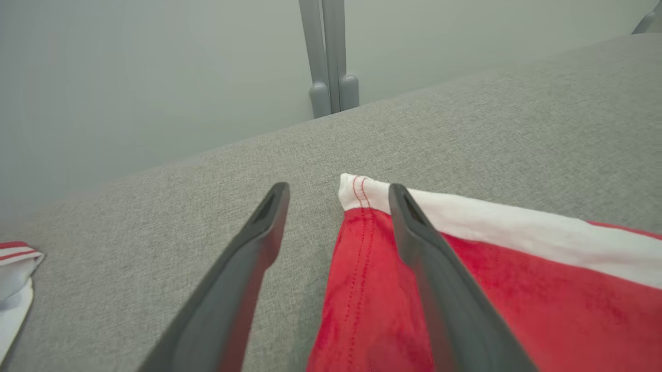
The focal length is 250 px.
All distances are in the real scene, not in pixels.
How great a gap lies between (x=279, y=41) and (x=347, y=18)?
0.128 metres

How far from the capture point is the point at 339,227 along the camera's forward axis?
16.1 cm

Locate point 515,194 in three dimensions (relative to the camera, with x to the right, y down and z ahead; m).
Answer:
(0.121, 0.011, 0.163)

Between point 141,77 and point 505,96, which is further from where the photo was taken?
point 141,77

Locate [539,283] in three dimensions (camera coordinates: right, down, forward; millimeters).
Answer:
(104, 53, 122)

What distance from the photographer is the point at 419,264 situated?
0.079m

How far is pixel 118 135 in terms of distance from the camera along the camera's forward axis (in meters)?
0.454

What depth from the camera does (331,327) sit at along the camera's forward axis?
0.119 meters

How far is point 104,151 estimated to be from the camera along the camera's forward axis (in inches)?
18.32

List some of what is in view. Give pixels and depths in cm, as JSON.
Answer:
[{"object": "grey post", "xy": [331, 51], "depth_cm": 47.7}, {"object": "pale wall", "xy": [103, 77], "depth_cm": 38.0}]

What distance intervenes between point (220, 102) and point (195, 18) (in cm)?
14.2

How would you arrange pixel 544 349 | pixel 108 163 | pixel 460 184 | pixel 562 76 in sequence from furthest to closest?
pixel 108 163
pixel 562 76
pixel 460 184
pixel 544 349

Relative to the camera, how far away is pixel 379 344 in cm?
10.7

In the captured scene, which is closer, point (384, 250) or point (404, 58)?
point (384, 250)

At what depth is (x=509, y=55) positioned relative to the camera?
2.005 ft

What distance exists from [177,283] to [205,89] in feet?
1.296

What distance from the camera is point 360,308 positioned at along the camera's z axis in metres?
0.120

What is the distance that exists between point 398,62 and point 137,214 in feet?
1.732
